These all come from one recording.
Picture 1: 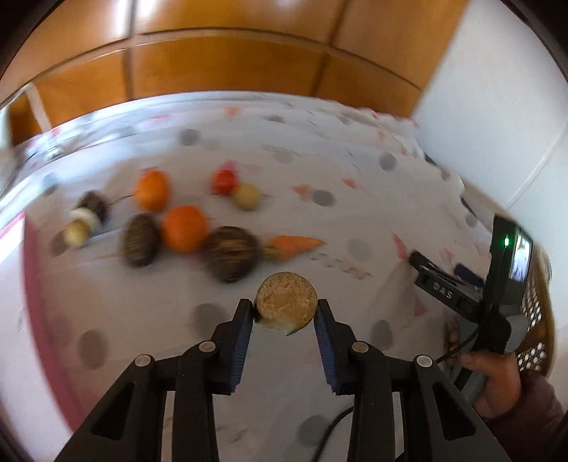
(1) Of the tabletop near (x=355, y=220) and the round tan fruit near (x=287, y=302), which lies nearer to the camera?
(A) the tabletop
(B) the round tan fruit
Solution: B
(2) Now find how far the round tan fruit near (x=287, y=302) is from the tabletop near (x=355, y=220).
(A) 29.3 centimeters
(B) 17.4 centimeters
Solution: B
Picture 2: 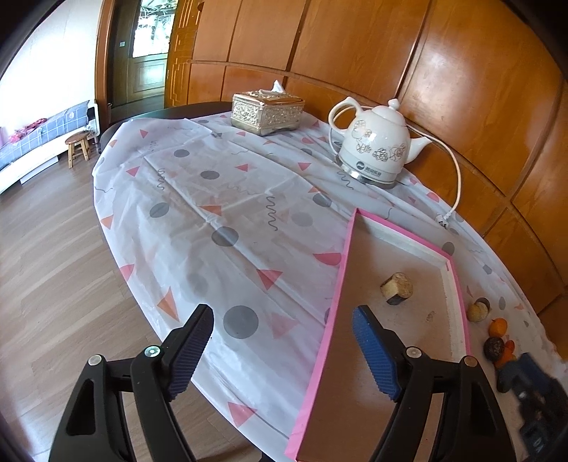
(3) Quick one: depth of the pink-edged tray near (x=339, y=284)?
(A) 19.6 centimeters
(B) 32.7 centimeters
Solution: A
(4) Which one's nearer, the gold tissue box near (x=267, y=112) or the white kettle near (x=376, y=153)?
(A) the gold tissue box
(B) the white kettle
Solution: B
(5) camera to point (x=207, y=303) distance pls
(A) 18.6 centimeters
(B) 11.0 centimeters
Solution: A
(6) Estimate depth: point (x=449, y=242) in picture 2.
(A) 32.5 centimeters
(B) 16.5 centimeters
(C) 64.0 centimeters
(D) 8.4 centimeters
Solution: A
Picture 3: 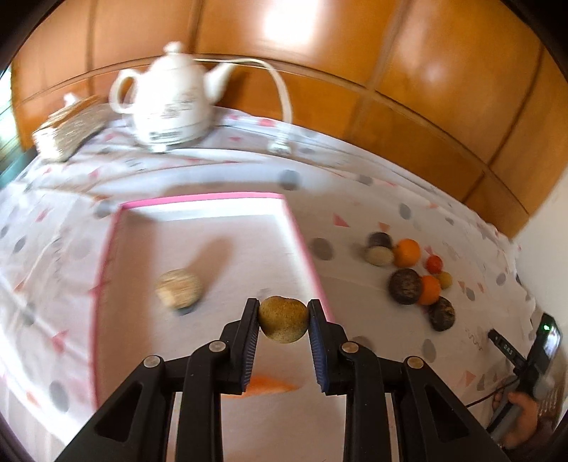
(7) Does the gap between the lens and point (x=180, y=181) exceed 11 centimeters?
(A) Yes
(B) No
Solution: A
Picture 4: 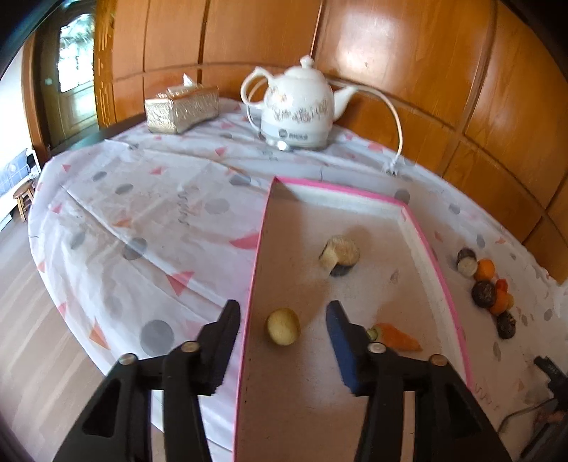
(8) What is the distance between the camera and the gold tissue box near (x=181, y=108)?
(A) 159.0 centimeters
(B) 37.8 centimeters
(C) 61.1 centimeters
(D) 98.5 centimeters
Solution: B
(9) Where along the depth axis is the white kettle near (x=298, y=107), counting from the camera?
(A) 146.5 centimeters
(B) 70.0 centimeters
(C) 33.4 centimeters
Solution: C
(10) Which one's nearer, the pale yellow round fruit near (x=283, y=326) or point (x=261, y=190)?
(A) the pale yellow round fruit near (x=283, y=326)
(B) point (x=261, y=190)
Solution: A
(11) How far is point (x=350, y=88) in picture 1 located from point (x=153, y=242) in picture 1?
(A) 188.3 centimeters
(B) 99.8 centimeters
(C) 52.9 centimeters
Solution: C
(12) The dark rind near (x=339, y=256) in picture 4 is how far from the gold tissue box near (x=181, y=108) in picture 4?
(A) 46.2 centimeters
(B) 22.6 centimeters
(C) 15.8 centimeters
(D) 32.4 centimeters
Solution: A
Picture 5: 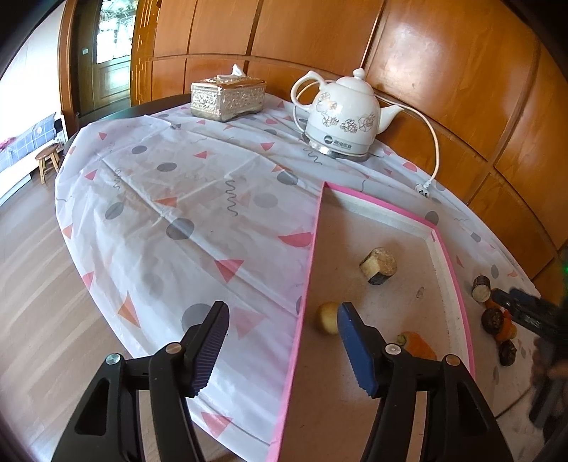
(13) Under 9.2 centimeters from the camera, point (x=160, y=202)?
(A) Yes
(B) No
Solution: B
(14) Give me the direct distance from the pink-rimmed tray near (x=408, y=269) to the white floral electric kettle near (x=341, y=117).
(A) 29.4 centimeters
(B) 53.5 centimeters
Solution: A
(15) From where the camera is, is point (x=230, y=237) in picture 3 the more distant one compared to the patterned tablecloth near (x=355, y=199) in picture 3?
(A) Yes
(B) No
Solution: B
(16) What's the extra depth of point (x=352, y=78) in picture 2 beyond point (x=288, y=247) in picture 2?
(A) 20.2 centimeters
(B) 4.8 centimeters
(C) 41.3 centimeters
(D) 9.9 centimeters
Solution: A
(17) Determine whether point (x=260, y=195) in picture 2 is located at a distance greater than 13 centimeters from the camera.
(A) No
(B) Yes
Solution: B
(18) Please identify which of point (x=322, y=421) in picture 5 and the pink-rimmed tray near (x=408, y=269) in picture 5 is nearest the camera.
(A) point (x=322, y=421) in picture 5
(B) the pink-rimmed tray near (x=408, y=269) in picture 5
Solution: A
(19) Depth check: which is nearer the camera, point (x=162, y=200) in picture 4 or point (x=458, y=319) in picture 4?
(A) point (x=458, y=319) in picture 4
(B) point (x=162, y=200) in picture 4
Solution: A
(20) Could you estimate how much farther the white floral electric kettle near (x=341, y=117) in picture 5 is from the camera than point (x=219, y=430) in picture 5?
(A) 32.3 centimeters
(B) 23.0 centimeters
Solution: B
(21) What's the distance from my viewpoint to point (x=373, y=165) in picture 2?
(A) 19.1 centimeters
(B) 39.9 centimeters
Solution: B
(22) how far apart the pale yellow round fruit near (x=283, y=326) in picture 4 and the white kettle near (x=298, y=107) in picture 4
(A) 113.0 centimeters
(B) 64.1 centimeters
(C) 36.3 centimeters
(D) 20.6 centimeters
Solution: C
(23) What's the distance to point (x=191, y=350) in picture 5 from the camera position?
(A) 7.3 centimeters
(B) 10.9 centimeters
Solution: A
